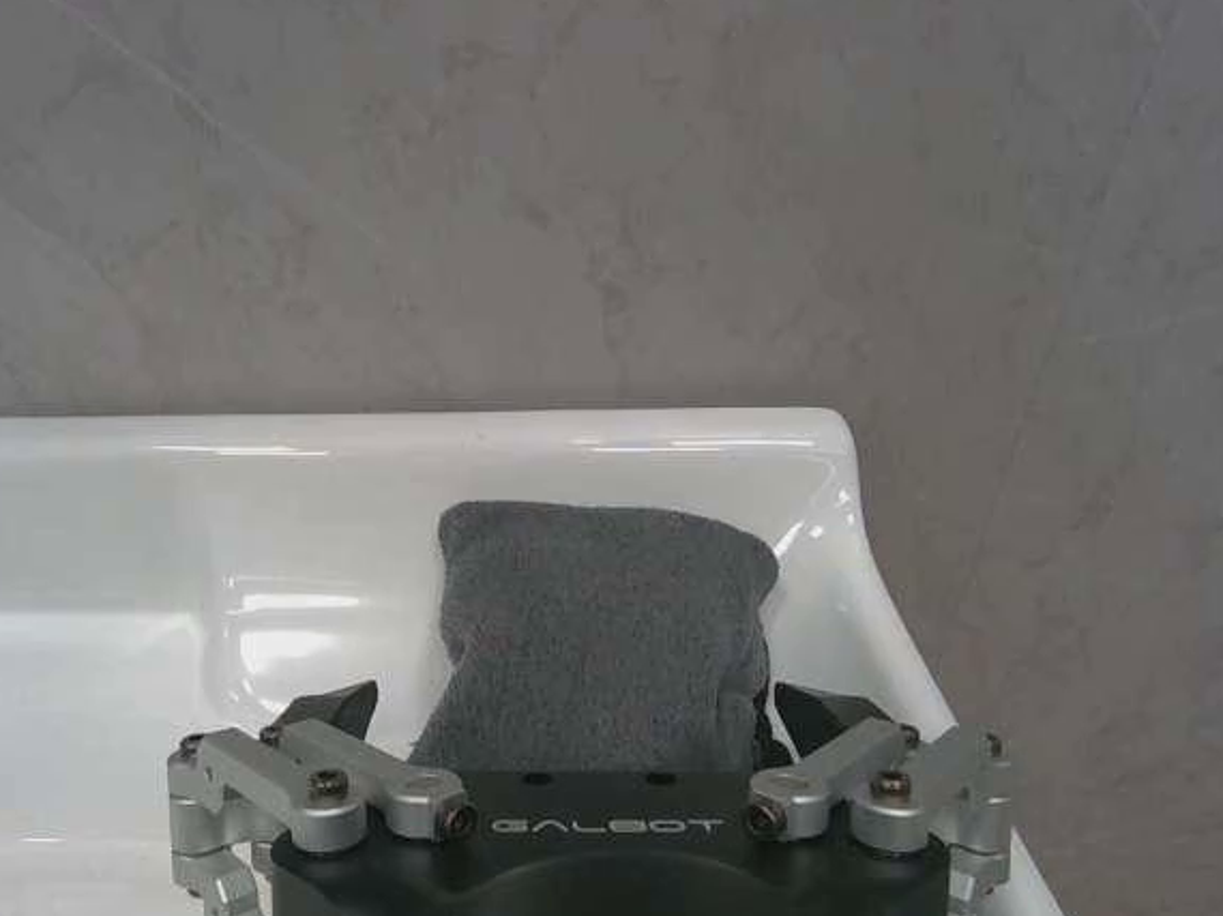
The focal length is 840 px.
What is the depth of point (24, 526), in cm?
27.6
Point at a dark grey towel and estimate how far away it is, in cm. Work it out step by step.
Position in the image: (601, 629)
Endpoints: (442, 633), (764, 650)
Span in pixels = sqrt((764 - 442)^2 + (650 - 633)^2) = 322 px
True span ≈ 9.1 cm
Distance = focal length * true span / span in pixels = 840 * 9.1 / 322 = 23.7 cm
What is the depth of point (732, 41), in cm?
22.8
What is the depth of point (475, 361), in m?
0.279
